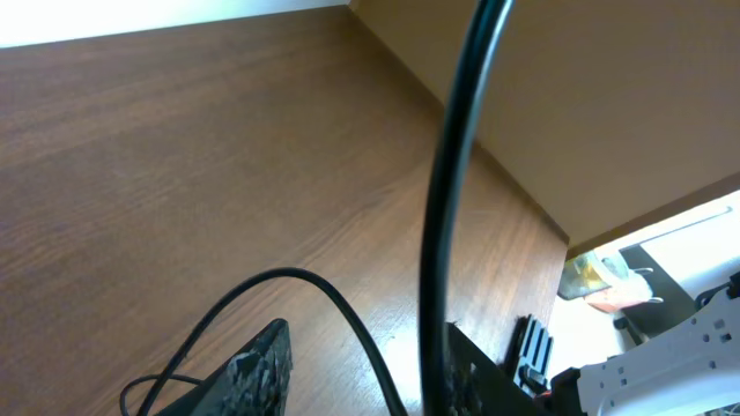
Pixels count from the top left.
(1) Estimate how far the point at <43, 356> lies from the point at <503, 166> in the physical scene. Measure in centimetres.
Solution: 88.0 centimetres
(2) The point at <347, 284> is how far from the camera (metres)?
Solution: 0.506 metres
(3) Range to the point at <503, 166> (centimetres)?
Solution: 91.6 centimetres
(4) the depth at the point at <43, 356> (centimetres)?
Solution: 31.0 centimetres
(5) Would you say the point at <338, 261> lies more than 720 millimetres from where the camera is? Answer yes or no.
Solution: no
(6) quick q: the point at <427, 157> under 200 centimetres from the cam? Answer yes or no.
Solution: yes
